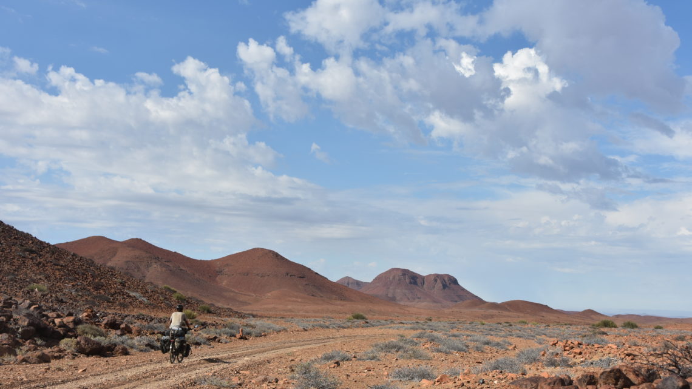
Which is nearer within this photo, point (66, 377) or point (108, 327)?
point (66, 377)

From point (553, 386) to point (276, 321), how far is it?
112ft

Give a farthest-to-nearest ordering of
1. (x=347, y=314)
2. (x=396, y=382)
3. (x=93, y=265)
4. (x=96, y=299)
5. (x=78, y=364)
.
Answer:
(x=347, y=314) → (x=93, y=265) → (x=96, y=299) → (x=78, y=364) → (x=396, y=382)

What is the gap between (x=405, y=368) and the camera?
12.3 m

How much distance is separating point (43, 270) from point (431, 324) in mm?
32887

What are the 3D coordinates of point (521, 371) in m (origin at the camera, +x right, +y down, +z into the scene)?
(4.05, 4.08, 11.07)

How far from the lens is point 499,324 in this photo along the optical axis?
52.3 m

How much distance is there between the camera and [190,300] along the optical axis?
46.0 meters

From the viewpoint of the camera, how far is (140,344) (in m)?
17.5

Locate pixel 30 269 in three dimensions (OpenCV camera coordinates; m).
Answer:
(-20.66, 4.89, 31.39)

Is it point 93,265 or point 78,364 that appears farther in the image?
point 93,265

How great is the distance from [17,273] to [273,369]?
24.5 metres

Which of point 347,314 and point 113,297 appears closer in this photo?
point 113,297

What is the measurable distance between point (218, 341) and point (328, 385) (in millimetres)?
12861

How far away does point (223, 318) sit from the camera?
123 ft

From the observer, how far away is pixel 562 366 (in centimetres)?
1207

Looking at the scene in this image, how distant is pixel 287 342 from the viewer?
2262cm

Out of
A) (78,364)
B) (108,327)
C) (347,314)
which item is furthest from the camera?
(347,314)

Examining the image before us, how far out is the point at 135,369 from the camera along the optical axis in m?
12.9

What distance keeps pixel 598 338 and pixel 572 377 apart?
1586 cm

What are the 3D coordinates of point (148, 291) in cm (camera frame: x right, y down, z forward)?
(-1638, 805, 3972)

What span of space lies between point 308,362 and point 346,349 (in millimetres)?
5506

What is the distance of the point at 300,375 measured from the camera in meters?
11.7
